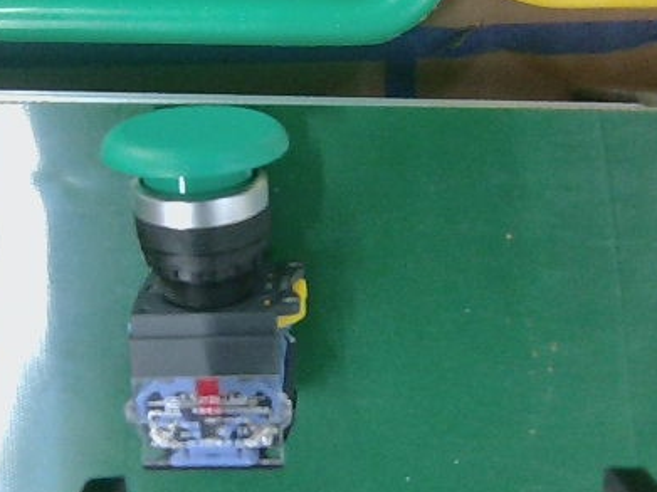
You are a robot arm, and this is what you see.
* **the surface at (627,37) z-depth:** 24.4 cm
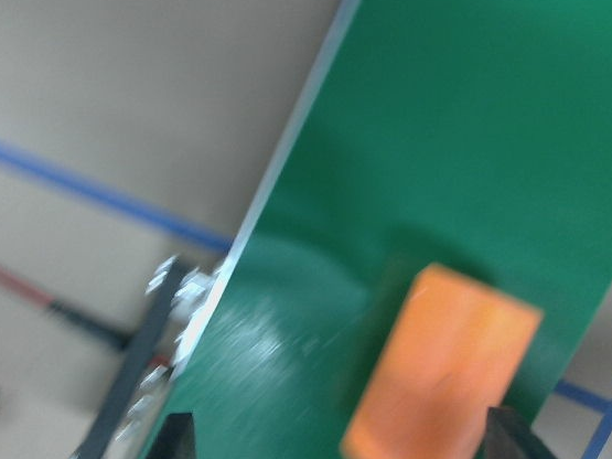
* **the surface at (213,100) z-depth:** 27.0 cm
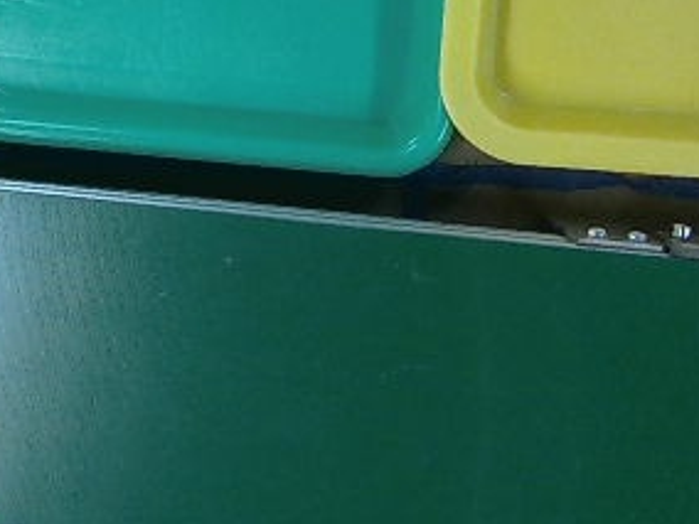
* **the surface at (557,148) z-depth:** 45.9 cm
